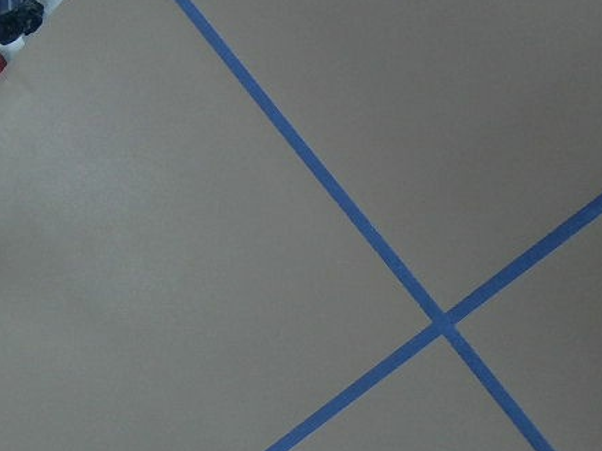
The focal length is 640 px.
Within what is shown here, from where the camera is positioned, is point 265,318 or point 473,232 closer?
point 473,232

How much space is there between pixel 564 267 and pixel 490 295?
0.050m

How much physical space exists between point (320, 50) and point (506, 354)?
0.250 m

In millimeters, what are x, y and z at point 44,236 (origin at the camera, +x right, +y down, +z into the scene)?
(-221, 9, 552)

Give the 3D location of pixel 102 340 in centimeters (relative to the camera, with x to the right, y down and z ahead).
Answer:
(-16.5, 9.6, 53.4)

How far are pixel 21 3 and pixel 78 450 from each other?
1.422 ft

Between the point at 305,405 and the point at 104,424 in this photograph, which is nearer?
the point at 305,405

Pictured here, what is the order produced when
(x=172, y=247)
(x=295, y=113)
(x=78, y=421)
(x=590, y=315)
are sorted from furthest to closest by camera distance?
(x=78, y=421), (x=172, y=247), (x=295, y=113), (x=590, y=315)

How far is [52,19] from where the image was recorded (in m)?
0.544

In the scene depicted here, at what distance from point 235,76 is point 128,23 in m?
0.108

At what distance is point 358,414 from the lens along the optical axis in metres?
0.461

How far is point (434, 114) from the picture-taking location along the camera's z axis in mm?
438

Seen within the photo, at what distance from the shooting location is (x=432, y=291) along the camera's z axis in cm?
44.1

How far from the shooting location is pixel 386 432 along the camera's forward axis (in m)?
0.454

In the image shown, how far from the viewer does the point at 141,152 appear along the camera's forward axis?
51.7 cm

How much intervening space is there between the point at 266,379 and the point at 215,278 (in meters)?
0.086

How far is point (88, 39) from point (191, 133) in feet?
0.418

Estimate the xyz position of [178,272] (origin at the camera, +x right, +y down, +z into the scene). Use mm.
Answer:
(-97, 37, 508)

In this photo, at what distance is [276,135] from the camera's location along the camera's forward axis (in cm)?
47.8

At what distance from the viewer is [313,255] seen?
1.540 ft

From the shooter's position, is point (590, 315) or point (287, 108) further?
point (287, 108)

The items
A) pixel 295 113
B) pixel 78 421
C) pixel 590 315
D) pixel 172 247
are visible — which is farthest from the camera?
pixel 78 421

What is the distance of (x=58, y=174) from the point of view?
545 millimetres
